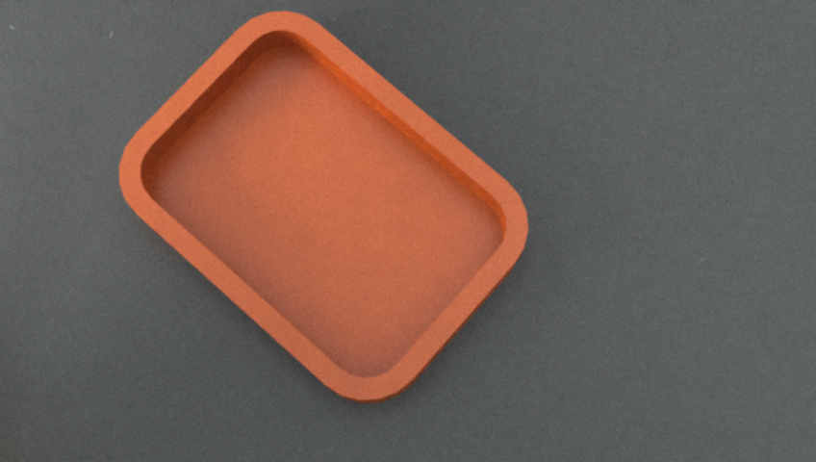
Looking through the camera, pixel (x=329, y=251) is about 35 cm away.
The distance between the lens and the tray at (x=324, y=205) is 36 cm.
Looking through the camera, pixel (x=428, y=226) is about 35 cm away.
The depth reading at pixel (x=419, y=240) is 35 cm.
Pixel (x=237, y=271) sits 35 cm from the camera.
